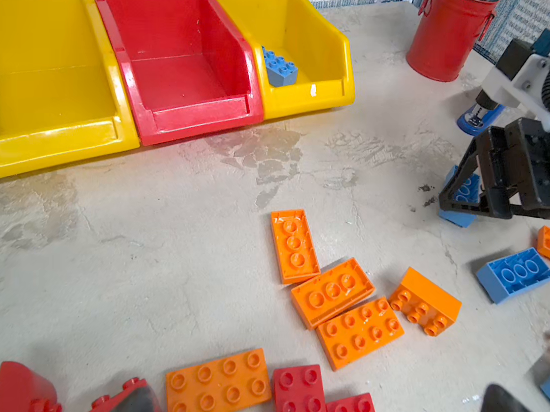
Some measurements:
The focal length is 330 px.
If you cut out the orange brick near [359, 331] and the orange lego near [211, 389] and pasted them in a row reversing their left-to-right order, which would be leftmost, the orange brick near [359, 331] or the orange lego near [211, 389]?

the orange brick

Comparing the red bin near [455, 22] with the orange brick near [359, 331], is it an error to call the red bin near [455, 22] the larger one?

no

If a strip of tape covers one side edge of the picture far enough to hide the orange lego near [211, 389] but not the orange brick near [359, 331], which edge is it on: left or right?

left

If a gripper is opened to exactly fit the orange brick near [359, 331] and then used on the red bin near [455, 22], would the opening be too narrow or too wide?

too narrow

